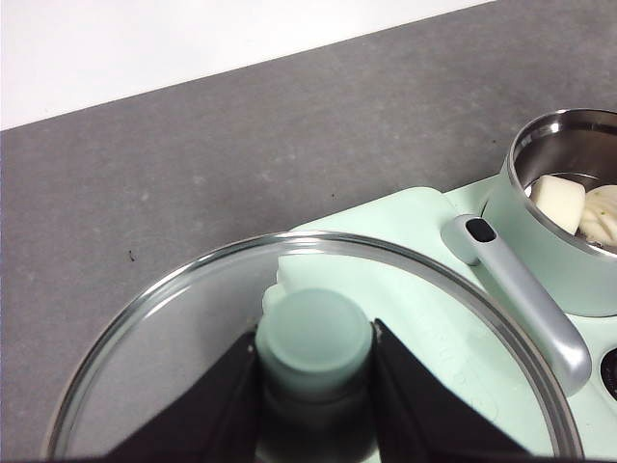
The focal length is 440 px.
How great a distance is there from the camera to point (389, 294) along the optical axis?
17.8cm

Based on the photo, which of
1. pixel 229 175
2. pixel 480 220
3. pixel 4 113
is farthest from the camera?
pixel 4 113

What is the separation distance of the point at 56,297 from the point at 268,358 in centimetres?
42.3

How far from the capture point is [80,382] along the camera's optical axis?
144 mm

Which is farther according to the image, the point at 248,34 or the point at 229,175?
the point at 248,34

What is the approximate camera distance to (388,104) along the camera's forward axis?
0.606 metres

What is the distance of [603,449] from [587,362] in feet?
0.183

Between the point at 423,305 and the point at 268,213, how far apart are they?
0.342 m

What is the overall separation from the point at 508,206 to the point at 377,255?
21.4 centimetres

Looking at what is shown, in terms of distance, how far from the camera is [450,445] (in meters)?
0.068

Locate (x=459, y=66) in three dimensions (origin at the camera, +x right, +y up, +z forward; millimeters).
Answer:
(213, 246, 653)

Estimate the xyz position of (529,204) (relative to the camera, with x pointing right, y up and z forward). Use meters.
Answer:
(0.158, 0.021, 0.324)

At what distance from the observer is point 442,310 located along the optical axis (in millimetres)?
174

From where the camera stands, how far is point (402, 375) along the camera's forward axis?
8.9 centimetres

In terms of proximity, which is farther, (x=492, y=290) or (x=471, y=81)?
(x=471, y=81)

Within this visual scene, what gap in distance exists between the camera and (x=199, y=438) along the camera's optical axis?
7.2cm

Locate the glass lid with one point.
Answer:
(174, 334)

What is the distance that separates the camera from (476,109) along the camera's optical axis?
59.5cm
